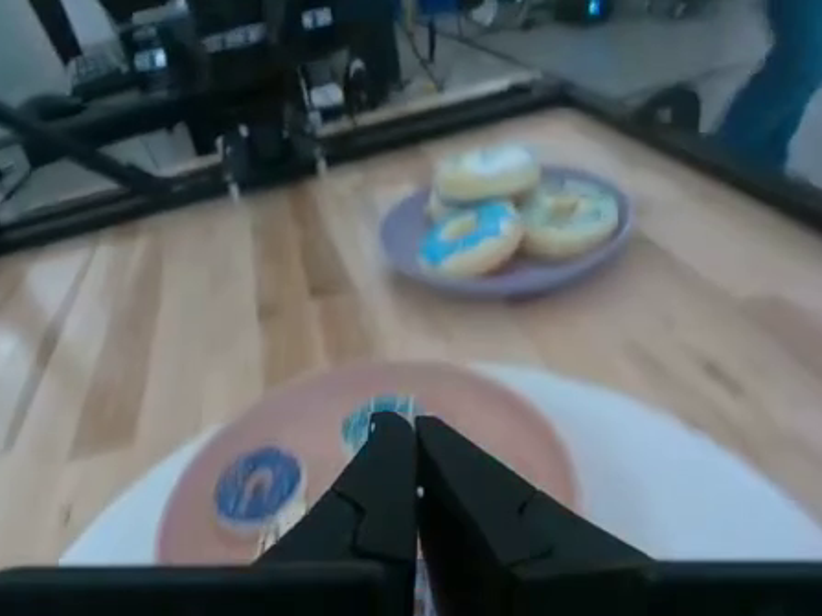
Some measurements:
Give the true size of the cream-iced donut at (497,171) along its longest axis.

Looks like 76 millimetres.

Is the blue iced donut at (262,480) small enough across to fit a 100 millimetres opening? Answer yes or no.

Yes.

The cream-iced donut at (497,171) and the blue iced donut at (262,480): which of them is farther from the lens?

It's the cream-iced donut.

